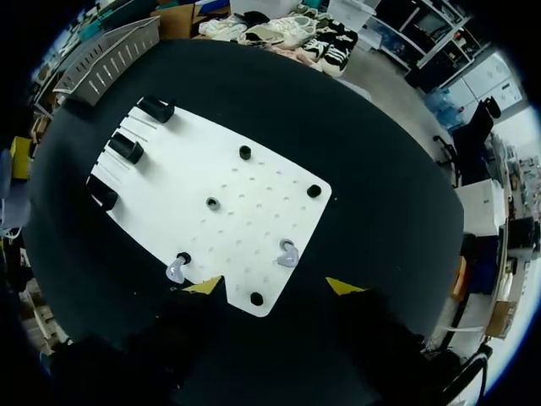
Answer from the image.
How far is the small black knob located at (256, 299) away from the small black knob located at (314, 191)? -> approximately 0.118 m
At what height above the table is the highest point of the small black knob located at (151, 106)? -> approximately 0.041 m
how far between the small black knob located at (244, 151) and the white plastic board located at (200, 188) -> approximately 0.058 m
